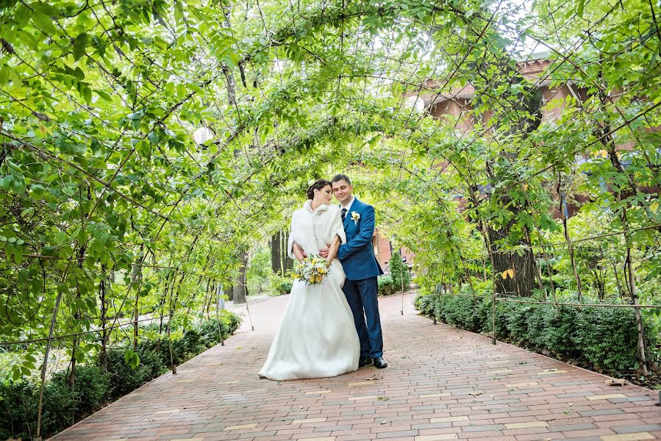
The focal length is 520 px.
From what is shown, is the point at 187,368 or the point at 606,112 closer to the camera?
the point at 606,112

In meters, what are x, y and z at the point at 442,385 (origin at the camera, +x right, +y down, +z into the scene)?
(0.96, 1.42, 4.43)

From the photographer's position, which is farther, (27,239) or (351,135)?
(351,135)

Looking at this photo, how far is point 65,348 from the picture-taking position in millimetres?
4754

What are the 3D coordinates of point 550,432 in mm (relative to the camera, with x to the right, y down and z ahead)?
(1255, 1211, 2943)

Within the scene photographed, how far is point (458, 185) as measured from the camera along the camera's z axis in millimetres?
7664

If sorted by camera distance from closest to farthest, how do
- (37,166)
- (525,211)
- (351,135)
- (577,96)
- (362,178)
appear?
(37,166) < (577,96) < (525,211) < (351,135) < (362,178)

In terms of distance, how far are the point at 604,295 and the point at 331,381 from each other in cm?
500

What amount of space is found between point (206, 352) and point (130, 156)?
5.22m

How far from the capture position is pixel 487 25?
13.9ft

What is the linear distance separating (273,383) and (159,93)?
2999mm

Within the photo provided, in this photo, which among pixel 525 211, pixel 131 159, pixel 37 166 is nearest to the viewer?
pixel 37 166

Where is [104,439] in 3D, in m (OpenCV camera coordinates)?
(-1.61, 1.56, 3.67)

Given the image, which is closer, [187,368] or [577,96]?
[577,96]

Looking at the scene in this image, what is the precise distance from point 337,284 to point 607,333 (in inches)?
101

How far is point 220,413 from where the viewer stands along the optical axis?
4.15 metres

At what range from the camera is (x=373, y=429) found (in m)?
3.32

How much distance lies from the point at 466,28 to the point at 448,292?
650cm

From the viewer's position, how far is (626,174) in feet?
12.7

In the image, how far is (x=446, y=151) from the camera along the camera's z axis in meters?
6.20

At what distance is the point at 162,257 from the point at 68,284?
3858 millimetres

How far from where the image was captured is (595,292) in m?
7.91

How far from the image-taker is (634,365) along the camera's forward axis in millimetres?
4129
